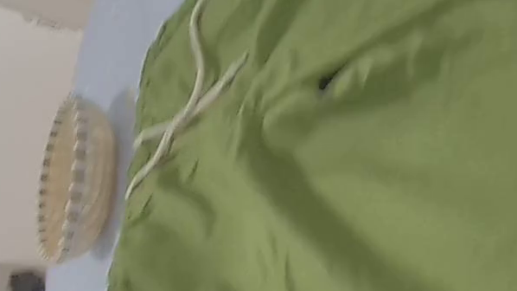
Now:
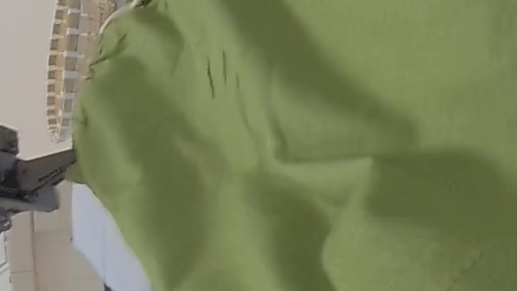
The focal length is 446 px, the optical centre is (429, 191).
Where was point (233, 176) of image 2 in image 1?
out of view
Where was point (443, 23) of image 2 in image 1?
[503, 289]
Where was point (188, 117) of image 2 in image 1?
out of view
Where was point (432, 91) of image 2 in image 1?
out of view
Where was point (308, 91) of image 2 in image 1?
out of view
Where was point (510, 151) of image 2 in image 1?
out of view
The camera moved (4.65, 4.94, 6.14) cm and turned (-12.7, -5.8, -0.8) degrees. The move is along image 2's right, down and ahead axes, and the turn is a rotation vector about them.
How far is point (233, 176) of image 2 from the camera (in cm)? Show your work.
Match in image 1: out of view, so can't triangulate
Estimated depth ≈ 20.4 cm
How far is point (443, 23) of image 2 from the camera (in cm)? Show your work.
Match in image 1: (503, 289)
Lens distortion: small
With the camera's turn undone = (503, 289) rotated by (12.7, 5.8, 0.8) degrees = (547, 191)
Disparity in y = 191 - 23 = 168 px
Pixels from centre = 191 - 191 = 0 px
Depth = (focal length · move down - pixels from centre · move ahead) / disparity = (446 · 4.94 - 0 · 6.14) / 168 = (2203.24 - 0) / 168 = 2203.24 / 168 = 13.1 cm
